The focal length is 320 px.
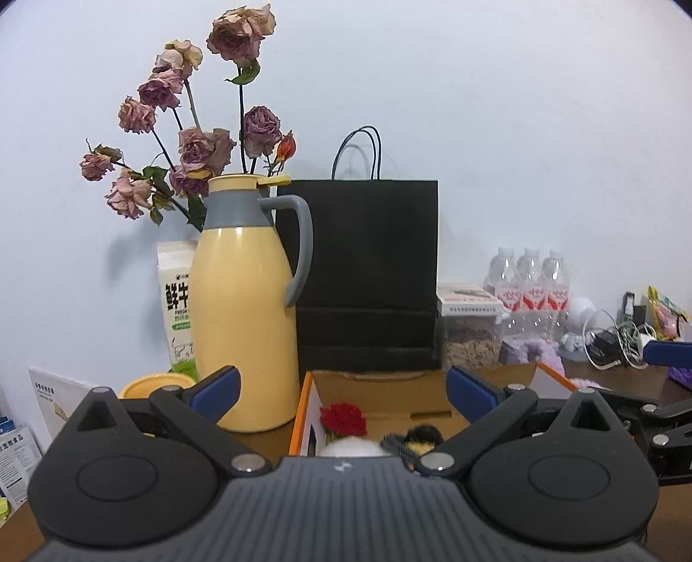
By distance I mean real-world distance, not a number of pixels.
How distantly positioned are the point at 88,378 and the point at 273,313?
0.755 meters

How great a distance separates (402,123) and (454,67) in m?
0.181

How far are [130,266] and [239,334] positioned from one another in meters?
0.466

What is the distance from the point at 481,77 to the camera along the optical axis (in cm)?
51.6

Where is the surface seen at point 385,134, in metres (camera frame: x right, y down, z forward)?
(0.078, -0.289, 0.553)

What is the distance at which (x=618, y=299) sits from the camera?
58.8 cm

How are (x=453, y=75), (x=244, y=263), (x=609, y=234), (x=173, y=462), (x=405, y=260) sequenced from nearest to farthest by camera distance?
(x=173, y=462), (x=244, y=263), (x=405, y=260), (x=453, y=75), (x=609, y=234)

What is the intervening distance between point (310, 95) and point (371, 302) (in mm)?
411

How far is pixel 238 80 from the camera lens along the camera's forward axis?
1.012 ft

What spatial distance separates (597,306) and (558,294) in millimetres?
187

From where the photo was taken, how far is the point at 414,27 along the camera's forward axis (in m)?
0.498

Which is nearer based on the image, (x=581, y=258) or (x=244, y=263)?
(x=244, y=263)

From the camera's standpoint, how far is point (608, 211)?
552 millimetres

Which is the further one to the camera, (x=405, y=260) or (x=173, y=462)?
(x=405, y=260)

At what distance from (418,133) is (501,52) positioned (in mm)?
300

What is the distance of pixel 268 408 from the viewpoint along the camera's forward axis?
0.367m

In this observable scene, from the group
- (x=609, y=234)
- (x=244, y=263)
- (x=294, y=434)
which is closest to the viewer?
(x=294, y=434)

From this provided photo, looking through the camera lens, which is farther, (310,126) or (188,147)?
(310,126)

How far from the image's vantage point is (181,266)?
43.9 cm

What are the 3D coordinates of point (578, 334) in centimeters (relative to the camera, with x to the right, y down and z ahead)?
(49.9, 9.7, 55.1)

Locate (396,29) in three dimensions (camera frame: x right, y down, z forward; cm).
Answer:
(11.0, -53.8, 50.1)

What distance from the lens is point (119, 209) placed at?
355mm

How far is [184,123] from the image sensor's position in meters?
0.553
